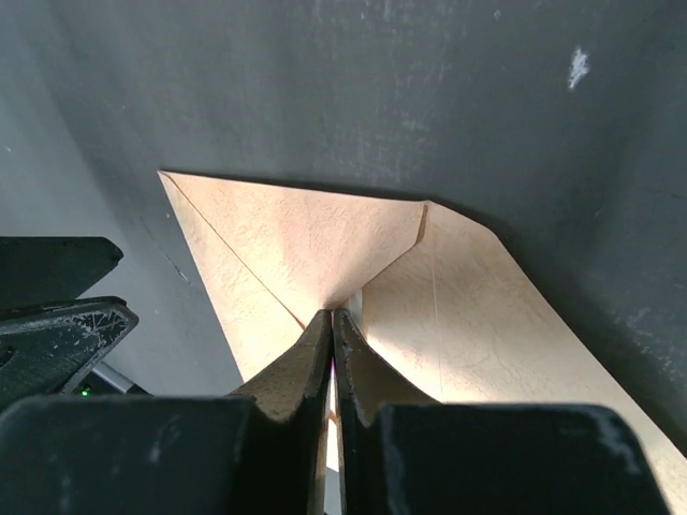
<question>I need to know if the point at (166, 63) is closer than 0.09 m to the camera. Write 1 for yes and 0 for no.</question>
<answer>0</answer>
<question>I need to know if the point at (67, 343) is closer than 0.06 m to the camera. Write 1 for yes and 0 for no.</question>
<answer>0</answer>
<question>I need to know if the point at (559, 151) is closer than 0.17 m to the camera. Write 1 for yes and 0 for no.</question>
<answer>1</answer>
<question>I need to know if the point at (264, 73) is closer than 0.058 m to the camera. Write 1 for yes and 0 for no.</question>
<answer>0</answer>
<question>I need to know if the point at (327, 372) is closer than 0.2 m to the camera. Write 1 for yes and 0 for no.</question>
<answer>1</answer>
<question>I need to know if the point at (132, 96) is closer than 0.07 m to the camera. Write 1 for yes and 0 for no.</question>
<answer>0</answer>
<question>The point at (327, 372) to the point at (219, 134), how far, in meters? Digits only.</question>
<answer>0.086</answer>
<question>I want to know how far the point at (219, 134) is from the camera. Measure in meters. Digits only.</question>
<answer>0.133</answer>
